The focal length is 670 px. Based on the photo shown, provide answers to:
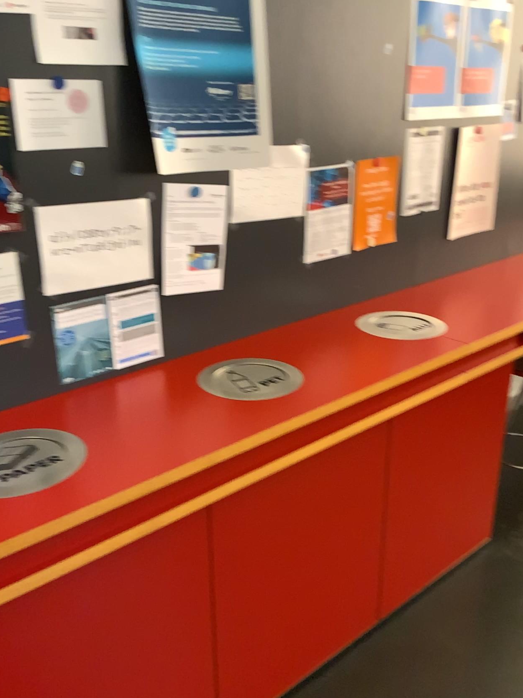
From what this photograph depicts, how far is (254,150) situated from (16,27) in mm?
698

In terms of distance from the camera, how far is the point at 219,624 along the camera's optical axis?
5.27 ft

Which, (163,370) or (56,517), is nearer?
(56,517)

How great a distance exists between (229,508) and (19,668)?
0.52m

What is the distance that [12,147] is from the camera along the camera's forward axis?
145 centimetres

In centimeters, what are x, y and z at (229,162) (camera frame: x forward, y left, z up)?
(182, 9, 51)

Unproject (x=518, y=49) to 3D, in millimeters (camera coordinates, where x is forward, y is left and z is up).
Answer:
(2574, -985, 1148)

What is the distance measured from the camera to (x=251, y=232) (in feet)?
6.44

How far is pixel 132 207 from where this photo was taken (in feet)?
5.50

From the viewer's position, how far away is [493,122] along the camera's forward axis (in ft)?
8.49

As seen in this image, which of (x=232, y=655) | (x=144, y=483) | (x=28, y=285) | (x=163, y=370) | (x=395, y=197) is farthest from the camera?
(x=395, y=197)

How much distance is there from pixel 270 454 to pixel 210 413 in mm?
174

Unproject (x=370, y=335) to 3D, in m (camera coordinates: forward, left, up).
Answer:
(2.07, -0.34, 0.04)

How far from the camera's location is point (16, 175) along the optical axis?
1468mm

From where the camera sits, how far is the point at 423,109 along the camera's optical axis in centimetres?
235

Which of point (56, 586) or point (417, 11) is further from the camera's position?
point (417, 11)

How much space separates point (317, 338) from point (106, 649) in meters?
1.07

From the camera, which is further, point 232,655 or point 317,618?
point 317,618

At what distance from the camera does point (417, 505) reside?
208 cm

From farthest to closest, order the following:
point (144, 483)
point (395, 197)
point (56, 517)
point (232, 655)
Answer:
point (395, 197) > point (232, 655) > point (144, 483) > point (56, 517)

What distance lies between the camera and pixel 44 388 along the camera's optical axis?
65.2 inches

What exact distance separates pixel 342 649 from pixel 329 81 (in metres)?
1.71

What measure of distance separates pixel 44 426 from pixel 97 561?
0.38 meters
